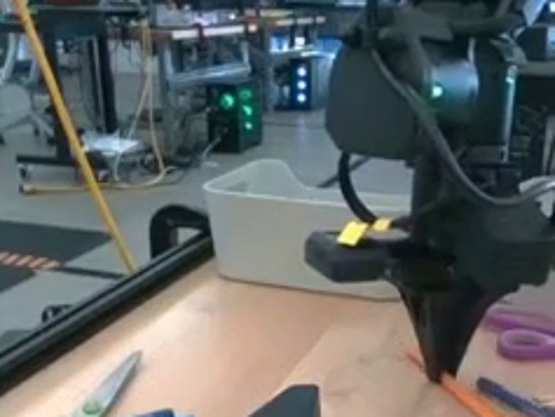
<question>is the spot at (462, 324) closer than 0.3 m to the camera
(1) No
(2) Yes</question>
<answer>(1)</answer>
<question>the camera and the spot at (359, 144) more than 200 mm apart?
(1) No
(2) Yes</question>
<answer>(2)</answer>
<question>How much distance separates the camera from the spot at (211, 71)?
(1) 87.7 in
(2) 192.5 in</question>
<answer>(2)</answer>
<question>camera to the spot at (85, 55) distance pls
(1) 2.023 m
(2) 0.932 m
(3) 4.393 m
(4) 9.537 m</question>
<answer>(3)</answer>
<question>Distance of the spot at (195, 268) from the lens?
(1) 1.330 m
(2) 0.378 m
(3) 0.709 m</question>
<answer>(3)</answer>
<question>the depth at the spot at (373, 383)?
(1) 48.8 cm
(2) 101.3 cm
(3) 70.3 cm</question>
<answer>(1)</answer>
